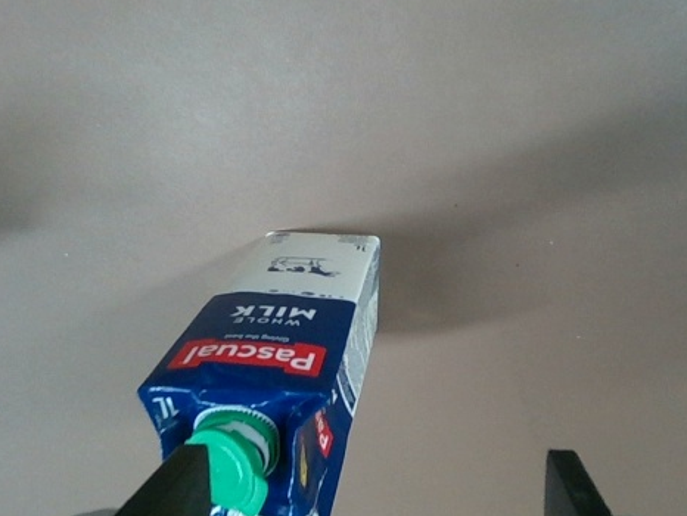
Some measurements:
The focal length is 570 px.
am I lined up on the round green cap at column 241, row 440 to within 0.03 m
No
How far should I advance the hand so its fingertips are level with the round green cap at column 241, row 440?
About 1.1 in
